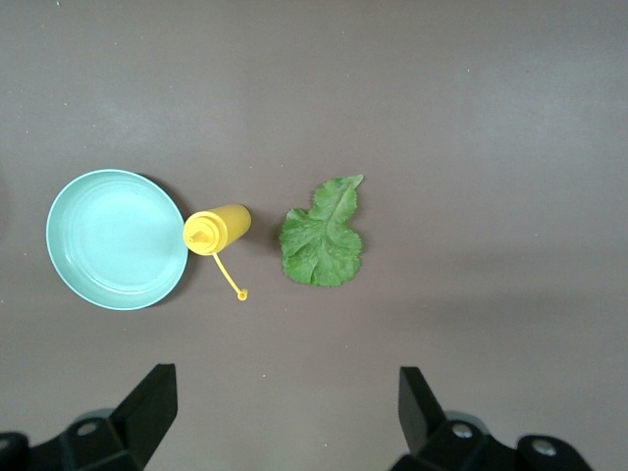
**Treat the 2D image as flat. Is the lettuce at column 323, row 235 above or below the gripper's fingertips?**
above

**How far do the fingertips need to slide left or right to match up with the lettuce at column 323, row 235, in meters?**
0.024 meters to the right

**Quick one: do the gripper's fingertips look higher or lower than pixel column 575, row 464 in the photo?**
higher

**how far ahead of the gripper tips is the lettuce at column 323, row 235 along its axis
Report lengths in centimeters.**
37.0 centimeters

